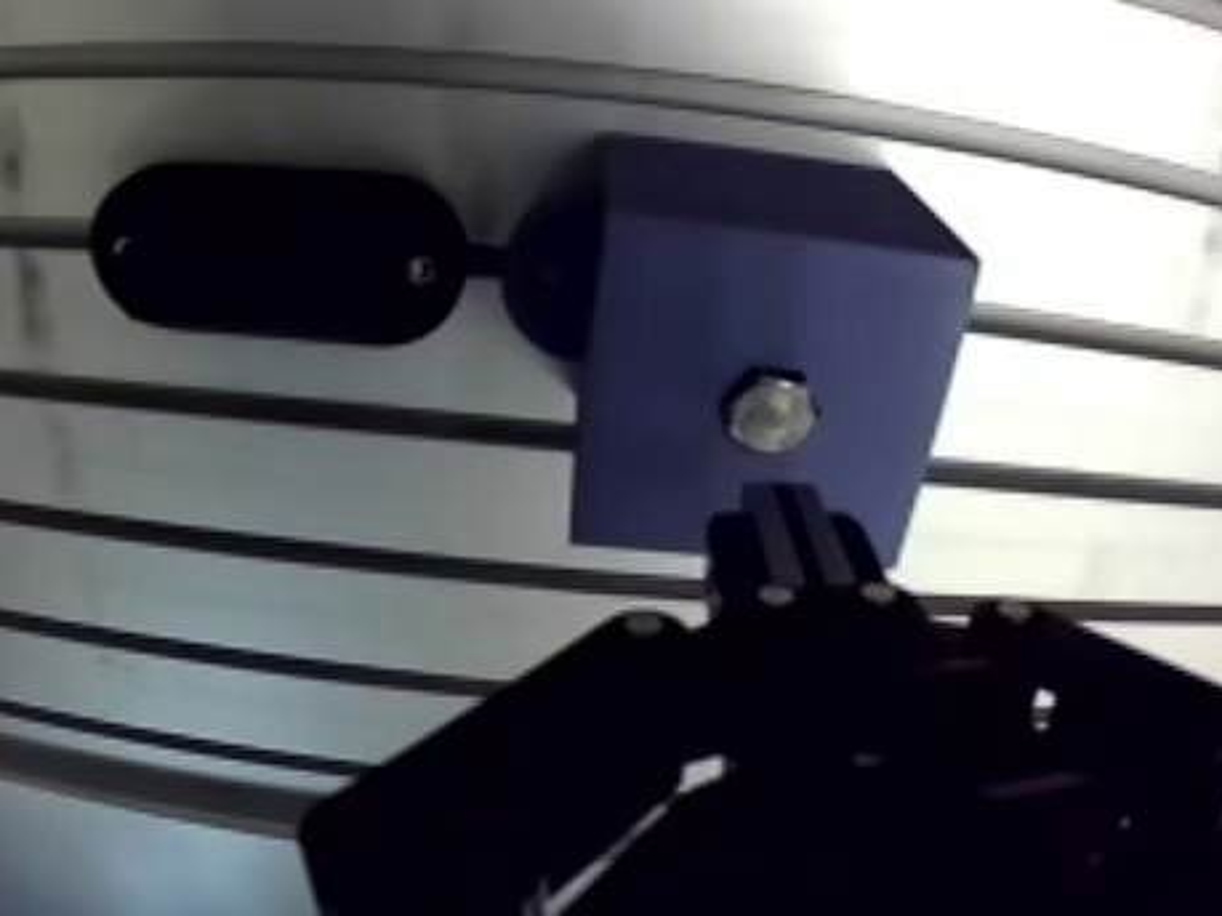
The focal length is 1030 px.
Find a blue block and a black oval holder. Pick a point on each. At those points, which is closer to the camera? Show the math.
Blue block: pixel (674, 315), depth ≈ 19.5 cm
Black oval holder: pixel (275, 251), depth ≈ 24.7 cm
Depths: 19.5 < 24.7
Answer: blue block
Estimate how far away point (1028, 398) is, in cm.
28.1
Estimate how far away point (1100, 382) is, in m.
0.278
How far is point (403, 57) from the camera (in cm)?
24.3
